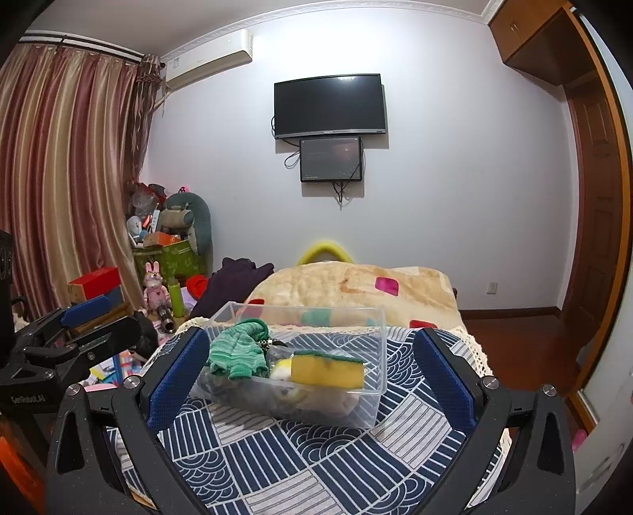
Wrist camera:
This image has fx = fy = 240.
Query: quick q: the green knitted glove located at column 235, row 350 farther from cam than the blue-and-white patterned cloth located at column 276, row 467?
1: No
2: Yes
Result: 2: Yes
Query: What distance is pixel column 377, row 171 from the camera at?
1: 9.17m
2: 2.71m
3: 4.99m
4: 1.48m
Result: 4: 1.48m
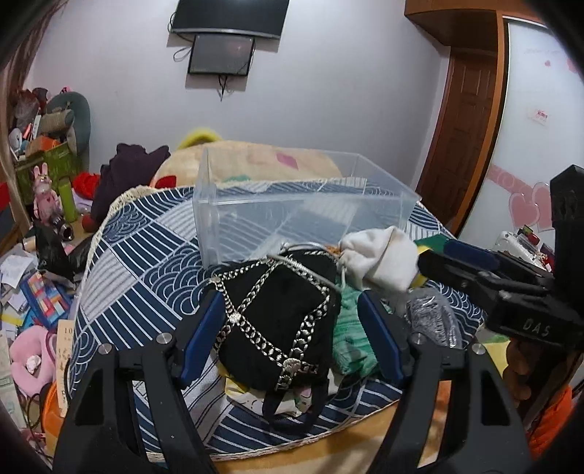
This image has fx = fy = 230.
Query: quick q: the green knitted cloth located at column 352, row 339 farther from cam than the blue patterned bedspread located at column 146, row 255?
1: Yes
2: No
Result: 2: No
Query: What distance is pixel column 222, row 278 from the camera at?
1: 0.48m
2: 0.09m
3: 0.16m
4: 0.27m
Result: 3: 0.16m
